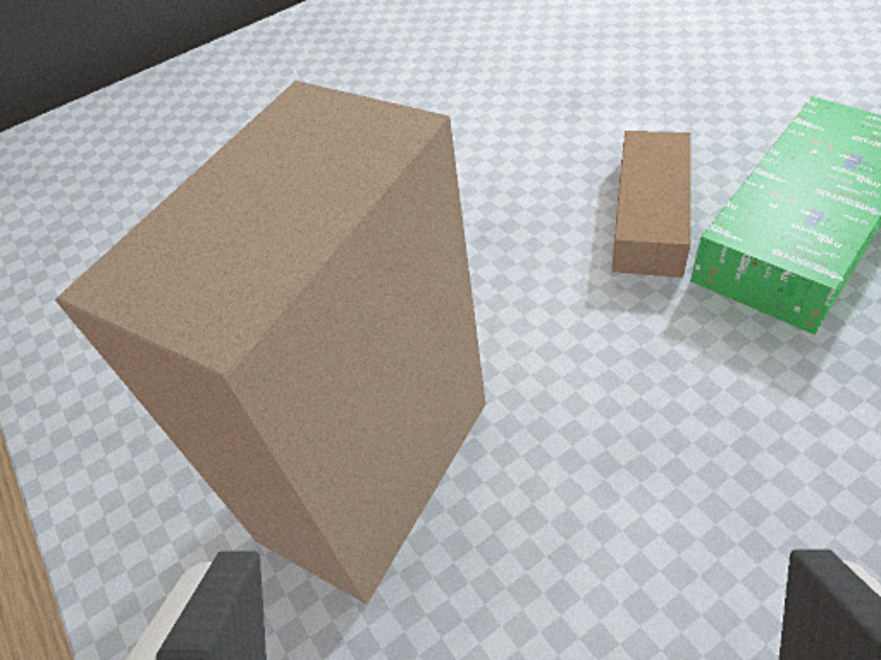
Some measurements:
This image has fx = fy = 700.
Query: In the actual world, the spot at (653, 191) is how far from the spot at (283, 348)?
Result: 32.6 cm
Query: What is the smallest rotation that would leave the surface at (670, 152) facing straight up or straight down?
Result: 0 degrees
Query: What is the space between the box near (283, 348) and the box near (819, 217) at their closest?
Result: 15.7 cm
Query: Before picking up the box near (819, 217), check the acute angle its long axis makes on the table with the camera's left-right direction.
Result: 51 degrees
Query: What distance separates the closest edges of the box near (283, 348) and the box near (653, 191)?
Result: 12.9 cm
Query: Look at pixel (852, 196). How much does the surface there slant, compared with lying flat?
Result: 0 degrees
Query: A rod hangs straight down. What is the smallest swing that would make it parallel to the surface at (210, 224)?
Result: 90 degrees
